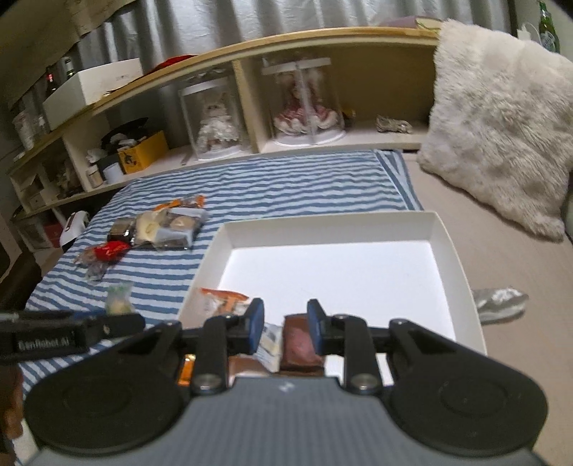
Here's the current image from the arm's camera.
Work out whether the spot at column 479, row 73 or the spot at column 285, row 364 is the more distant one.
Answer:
spot at column 479, row 73
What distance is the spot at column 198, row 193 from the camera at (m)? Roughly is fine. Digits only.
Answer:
0.57
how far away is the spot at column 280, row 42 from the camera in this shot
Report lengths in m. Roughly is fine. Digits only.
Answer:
0.47
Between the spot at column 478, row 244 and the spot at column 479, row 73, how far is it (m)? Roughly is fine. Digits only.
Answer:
0.32
